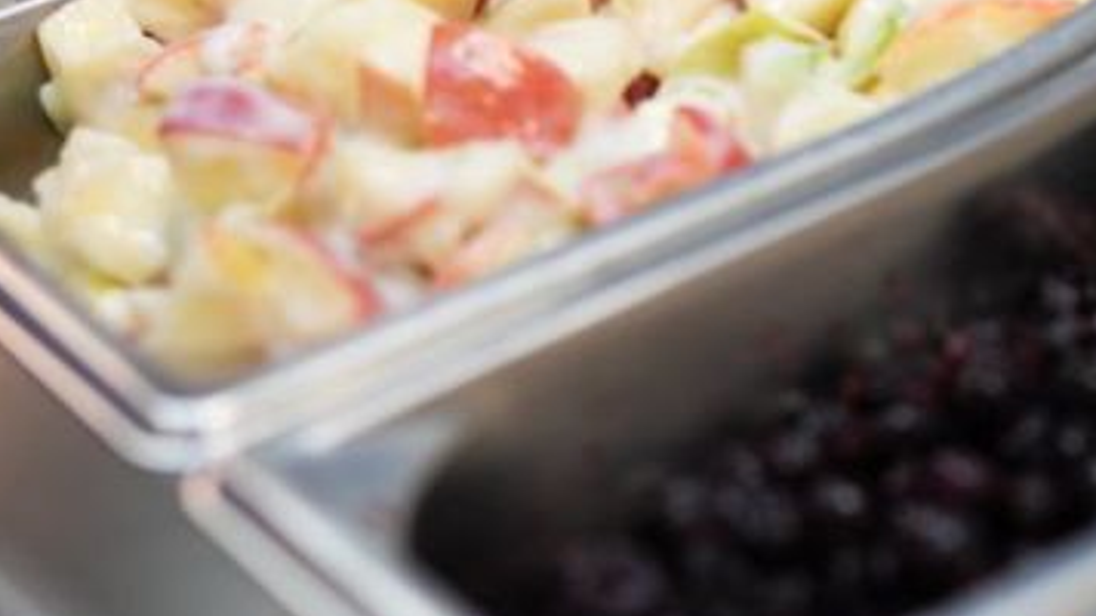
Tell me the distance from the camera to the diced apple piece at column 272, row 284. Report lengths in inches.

22.2

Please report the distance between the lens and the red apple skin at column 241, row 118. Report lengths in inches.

23.2

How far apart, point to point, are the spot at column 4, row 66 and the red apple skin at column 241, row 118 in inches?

2.8

